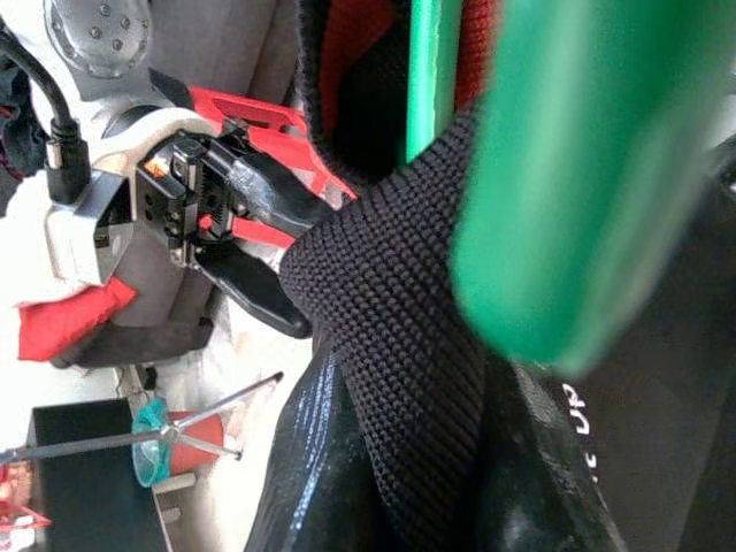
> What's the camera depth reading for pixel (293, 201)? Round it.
approx. 8 inches
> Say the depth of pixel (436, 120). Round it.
approx. 3 inches
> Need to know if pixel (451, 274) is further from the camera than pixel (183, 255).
no
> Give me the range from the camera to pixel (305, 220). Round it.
approx. 8 inches
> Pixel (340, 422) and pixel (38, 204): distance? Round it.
approx. 7 inches
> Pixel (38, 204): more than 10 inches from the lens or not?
no
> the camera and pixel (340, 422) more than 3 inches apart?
no
